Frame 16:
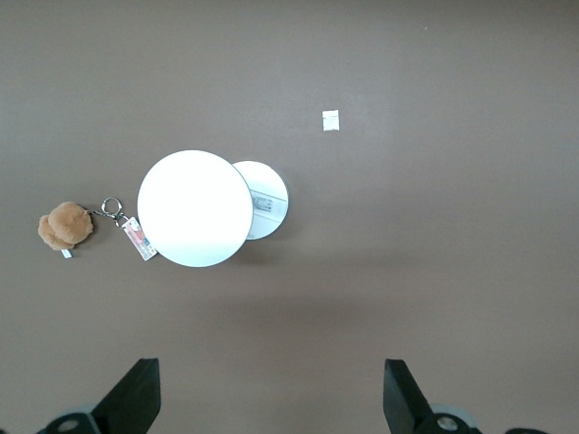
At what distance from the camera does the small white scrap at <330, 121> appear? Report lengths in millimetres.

579mm

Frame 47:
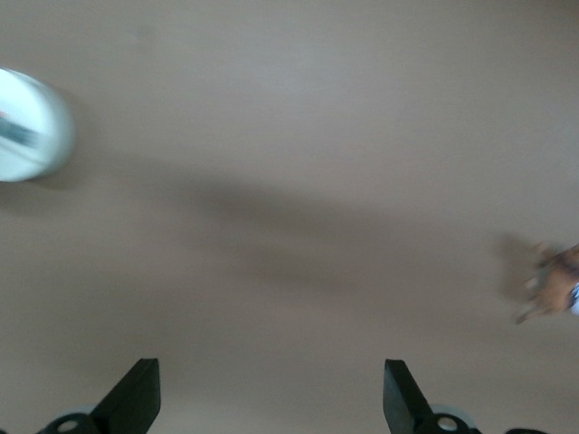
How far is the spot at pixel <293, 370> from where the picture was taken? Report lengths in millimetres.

516mm

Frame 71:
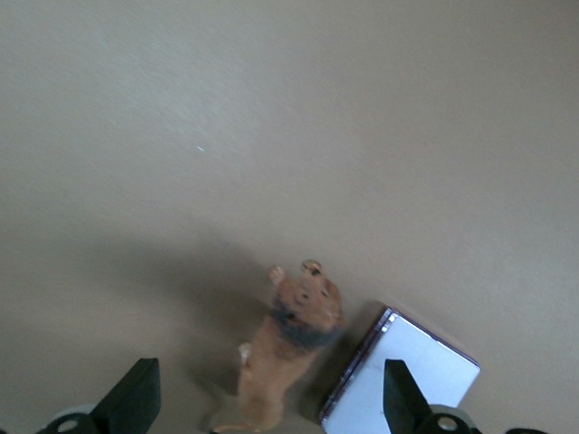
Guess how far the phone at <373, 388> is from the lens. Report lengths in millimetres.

226mm

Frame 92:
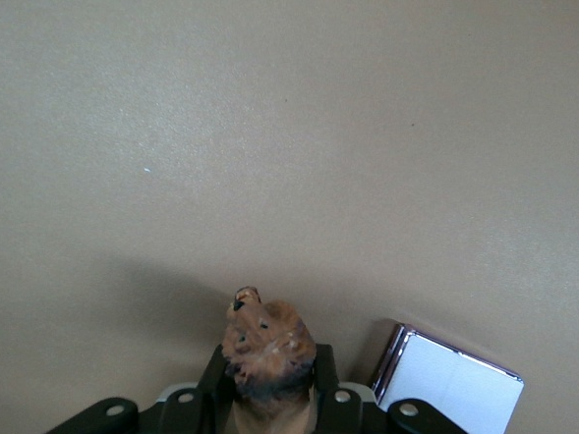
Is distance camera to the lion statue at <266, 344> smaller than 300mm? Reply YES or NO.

YES

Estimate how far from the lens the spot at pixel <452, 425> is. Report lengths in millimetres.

100mm

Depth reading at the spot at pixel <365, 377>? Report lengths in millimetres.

196mm

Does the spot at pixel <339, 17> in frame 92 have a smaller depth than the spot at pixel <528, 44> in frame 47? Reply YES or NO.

YES

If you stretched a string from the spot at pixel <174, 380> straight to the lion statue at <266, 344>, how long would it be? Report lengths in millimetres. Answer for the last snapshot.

83mm

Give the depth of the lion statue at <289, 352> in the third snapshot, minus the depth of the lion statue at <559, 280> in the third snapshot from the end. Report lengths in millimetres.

-274mm

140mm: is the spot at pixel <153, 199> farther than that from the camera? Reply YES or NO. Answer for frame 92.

YES

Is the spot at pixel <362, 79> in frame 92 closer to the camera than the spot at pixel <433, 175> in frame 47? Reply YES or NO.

YES

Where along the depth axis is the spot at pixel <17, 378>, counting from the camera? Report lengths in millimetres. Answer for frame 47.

508mm

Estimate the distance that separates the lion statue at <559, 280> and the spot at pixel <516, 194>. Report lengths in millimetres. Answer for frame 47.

115mm

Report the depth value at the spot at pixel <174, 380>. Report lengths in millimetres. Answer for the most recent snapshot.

185mm

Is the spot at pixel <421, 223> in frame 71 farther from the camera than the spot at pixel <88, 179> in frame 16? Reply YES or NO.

NO

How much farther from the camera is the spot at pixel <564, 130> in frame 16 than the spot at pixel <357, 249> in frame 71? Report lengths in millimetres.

334mm

